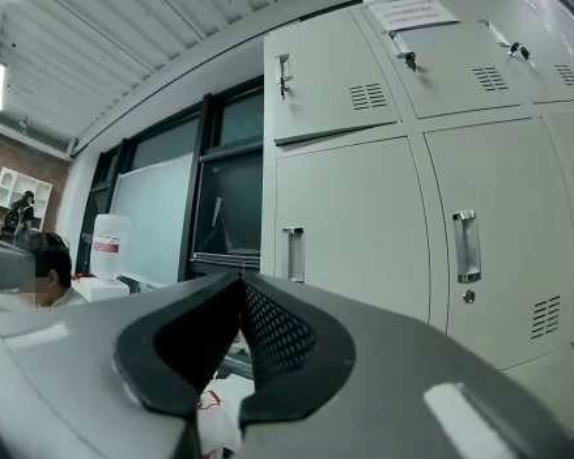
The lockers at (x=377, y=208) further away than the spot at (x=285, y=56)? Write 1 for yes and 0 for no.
0
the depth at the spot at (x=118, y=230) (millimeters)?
approximately 1052 mm
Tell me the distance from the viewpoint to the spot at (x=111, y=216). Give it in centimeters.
approximately 101.7 cm
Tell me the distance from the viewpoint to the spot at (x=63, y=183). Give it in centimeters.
approximately 229.8 cm
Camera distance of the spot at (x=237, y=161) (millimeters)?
approximately 1399 mm
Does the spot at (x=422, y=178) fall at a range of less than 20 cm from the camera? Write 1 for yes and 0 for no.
0
